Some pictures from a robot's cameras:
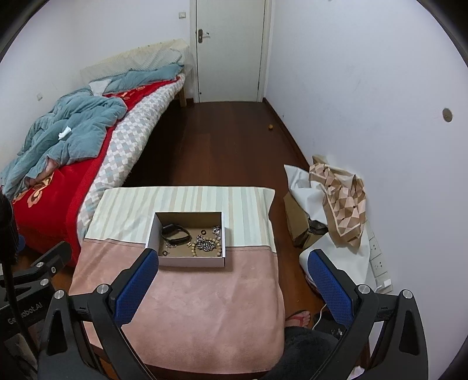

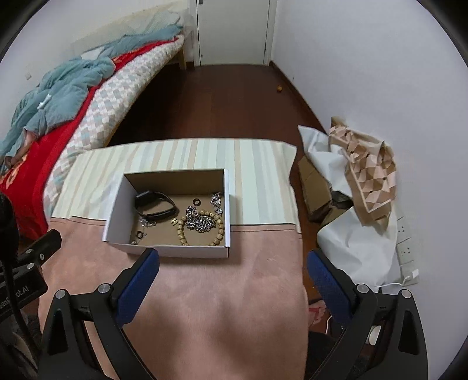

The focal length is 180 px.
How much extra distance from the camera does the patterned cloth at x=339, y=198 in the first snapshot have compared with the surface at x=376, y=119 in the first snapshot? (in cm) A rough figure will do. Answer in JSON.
{"estimate_cm": 21}
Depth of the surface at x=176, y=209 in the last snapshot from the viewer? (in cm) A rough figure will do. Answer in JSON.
{"estimate_cm": 30}
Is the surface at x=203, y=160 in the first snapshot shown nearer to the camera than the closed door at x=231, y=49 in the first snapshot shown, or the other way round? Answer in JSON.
{"estimate": "surface at x=203, y=160 in the first snapshot shown"}
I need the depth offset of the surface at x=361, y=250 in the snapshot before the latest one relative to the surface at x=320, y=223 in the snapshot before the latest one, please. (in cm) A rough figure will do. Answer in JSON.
{"estimate_cm": -16}
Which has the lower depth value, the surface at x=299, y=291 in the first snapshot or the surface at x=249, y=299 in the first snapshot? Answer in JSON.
{"estimate": "surface at x=249, y=299 in the first snapshot"}
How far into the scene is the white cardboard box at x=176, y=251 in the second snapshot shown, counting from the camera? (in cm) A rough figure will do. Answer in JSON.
{"estimate_cm": 23}
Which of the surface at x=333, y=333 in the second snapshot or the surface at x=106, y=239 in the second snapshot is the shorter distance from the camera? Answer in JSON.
{"estimate": "surface at x=106, y=239 in the second snapshot"}
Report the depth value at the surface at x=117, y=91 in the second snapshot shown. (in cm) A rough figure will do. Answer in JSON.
{"estimate_cm": 56}
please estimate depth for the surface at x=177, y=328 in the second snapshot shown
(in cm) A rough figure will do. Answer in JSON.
{"estimate_cm": 21}
